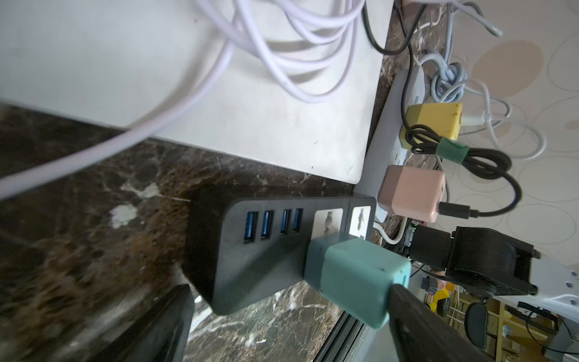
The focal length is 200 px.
Camera distance of the surface at (213,174) (centimeters)? A rough figure will do. Leave out the unit. 10
If I'm looking through this camera, how far away is the surface at (365,165) (centimeters)? A rough figure will do. Leave out the unit. 21
Pick the farther one: the surface at (332,210) or the surface at (157,56). surface at (332,210)
